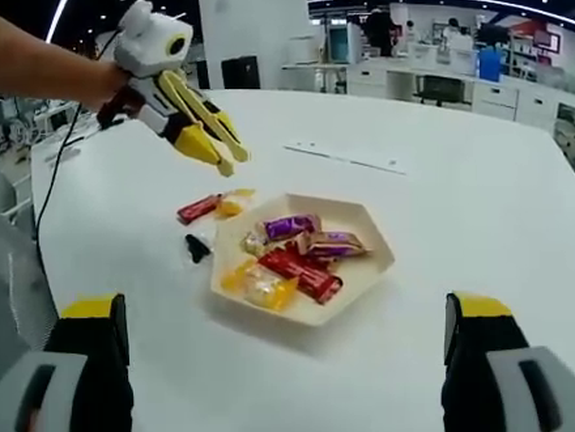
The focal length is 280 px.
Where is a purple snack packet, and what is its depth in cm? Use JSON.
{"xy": [289, 225], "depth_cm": 34.9}
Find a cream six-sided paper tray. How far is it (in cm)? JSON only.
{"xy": [362, 271], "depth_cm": 29.4}
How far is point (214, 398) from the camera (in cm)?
17.4
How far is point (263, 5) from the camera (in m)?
2.675
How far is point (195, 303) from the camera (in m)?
0.275
